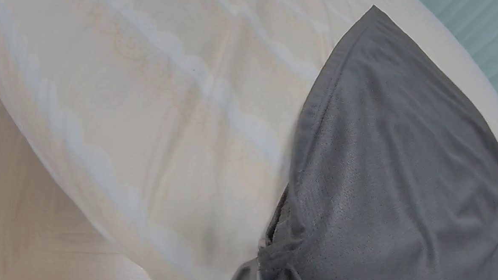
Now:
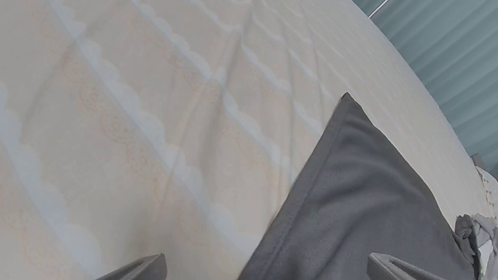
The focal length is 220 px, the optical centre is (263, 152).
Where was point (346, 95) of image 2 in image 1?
[372, 7]
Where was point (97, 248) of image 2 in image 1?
[182, 54]
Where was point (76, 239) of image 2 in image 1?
[164, 48]
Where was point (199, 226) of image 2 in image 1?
[264, 53]
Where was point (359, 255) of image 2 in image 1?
[408, 113]
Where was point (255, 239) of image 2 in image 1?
[312, 73]
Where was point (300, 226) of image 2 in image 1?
[348, 73]
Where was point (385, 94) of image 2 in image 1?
[411, 23]
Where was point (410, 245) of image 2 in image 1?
[456, 130]
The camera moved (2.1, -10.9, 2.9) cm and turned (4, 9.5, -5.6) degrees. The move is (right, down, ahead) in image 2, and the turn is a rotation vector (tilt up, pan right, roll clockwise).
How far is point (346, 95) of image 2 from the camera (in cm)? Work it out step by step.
In image 1: (372, 7)
Lens distortion: too large to triangulate
Estimated depth ≈ 30.7 cm
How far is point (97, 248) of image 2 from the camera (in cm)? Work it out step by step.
In image 1: (182, 54)
Lens distortion: too large to triangulate
Estimated depth ≈ 9.2 cm
